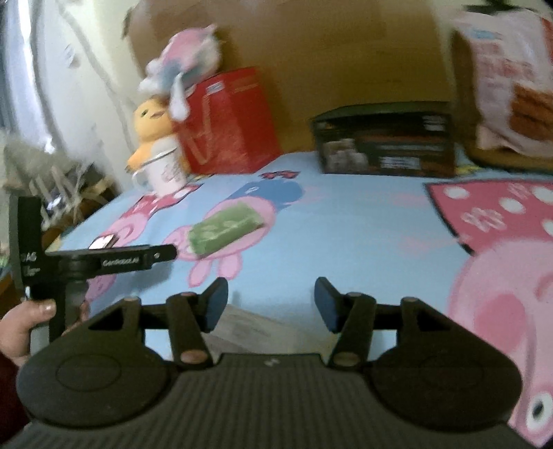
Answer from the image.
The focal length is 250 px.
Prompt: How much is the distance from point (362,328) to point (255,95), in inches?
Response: 18.7 inches

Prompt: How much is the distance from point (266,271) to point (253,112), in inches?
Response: 13.5 inches

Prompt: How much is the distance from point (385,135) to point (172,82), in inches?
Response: 15.7 inches

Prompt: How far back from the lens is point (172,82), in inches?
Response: 16.8 inches

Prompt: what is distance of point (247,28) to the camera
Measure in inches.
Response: 16.6 inches

